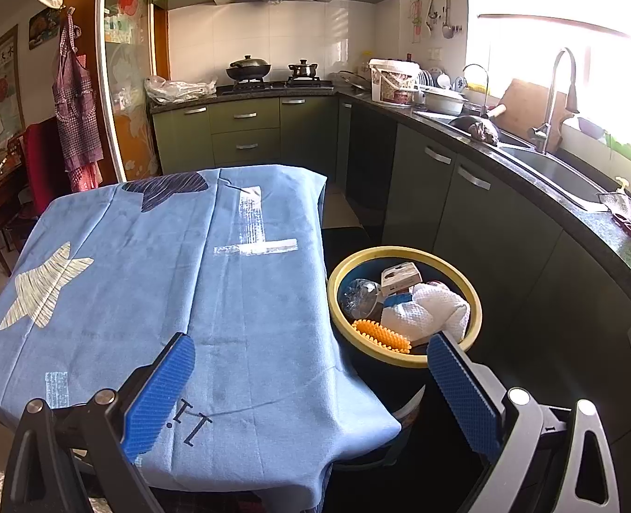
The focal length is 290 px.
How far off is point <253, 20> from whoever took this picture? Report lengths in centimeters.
Approx. 166.2 cm
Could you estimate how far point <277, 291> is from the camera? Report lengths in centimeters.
Approx. 33.3 cm
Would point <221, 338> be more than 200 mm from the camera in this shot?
Yes
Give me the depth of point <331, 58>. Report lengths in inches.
Approx. 77.5 in
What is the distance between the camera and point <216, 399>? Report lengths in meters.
Approx. 0.221 m
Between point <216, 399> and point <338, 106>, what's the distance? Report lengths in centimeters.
Approx. 193.6 cm
